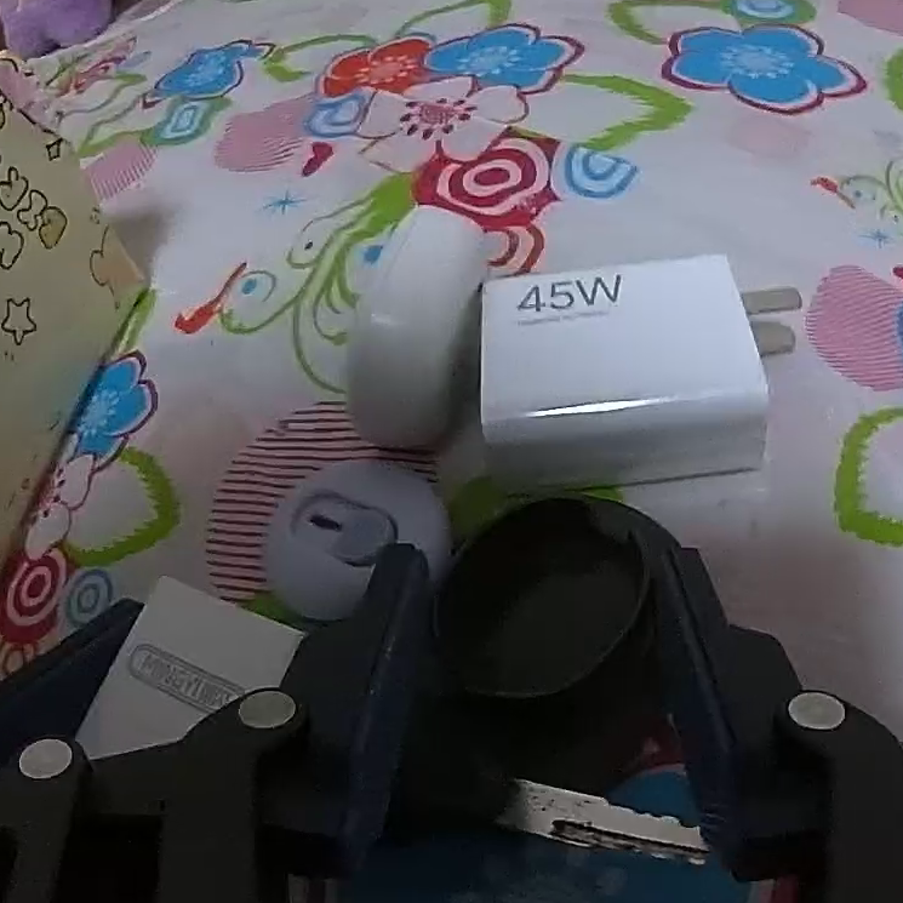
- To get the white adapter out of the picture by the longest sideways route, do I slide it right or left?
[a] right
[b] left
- [b]
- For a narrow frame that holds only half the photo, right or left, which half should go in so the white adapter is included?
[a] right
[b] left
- [a]
